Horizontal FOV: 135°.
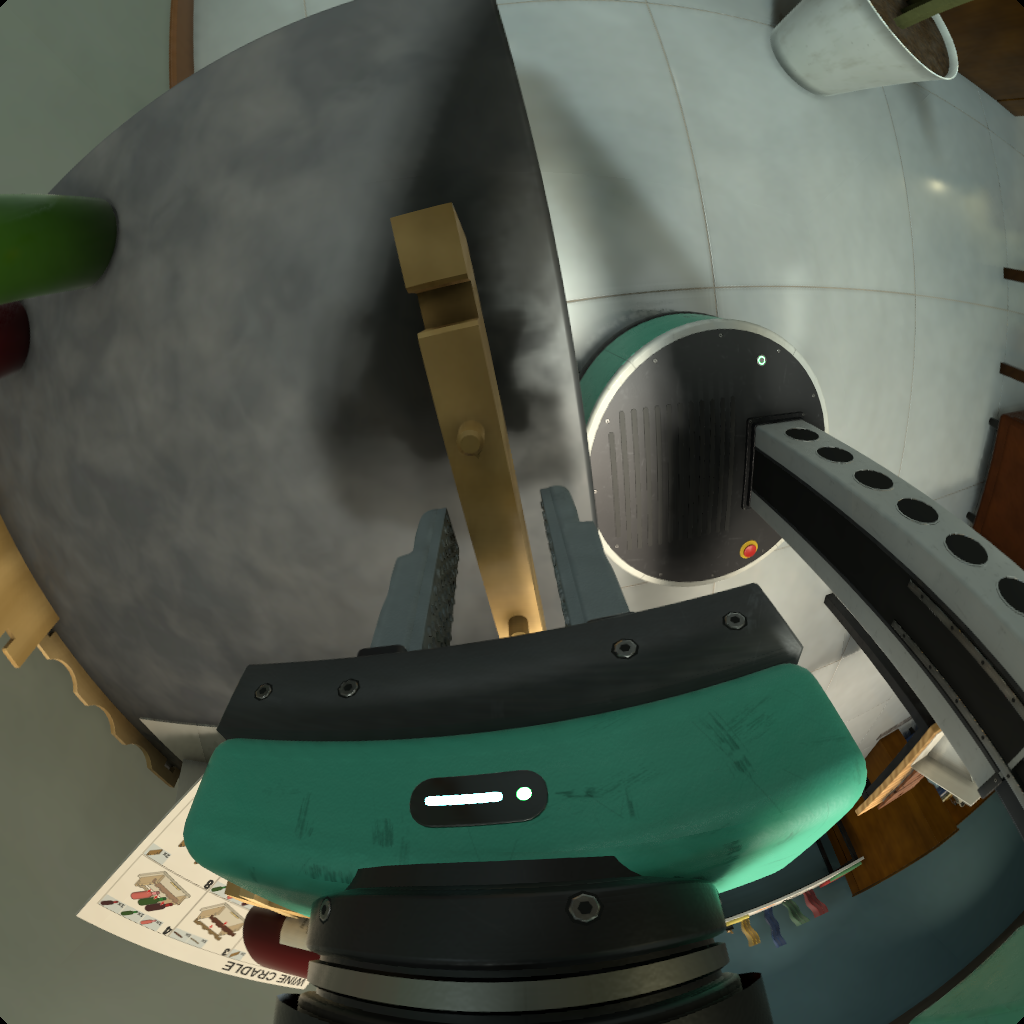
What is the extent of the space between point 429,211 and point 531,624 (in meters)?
0.151

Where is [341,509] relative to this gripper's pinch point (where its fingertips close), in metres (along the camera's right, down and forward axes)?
(-0.091, -0.005, 0.066)

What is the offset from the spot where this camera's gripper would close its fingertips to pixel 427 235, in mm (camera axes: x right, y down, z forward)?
(-18, -81, -61)

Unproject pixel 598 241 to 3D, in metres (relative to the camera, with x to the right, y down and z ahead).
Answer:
(0.187, -0.585, 0.798)

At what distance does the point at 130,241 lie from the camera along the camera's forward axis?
5.61 inches

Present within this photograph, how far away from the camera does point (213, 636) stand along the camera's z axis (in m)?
0.276

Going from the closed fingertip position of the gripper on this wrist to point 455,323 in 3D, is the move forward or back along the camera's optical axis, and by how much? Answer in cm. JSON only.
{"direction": "back", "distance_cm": 4.0}

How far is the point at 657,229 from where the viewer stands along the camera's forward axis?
78.3 centimetres

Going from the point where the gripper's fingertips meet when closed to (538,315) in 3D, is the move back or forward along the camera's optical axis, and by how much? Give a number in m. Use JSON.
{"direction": "forward", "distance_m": 0.024}

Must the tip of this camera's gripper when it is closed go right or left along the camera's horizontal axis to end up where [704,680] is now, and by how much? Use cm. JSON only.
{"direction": "right", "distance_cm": 3.5}

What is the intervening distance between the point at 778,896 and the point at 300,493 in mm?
5238

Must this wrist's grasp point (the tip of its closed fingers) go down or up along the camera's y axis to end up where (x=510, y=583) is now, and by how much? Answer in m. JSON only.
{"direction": "down", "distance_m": 0.024}

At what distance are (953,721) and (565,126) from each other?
120.6 centimetres

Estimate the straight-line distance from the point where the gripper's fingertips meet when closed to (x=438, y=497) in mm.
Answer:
75

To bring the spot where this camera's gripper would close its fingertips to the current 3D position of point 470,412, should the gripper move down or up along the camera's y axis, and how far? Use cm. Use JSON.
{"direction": "up", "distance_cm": 3.3}

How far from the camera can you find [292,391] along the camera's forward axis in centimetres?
19.8

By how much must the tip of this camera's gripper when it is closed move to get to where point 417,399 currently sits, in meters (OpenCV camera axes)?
(-0.041, -0.058, 0.040)

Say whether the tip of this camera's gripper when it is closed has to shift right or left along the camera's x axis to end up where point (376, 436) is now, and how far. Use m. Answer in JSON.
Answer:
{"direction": "left", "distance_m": 0.064}

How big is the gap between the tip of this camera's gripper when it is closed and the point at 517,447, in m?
0.066

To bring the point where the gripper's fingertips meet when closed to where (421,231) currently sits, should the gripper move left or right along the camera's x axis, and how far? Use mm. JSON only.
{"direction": "left", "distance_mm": 20}
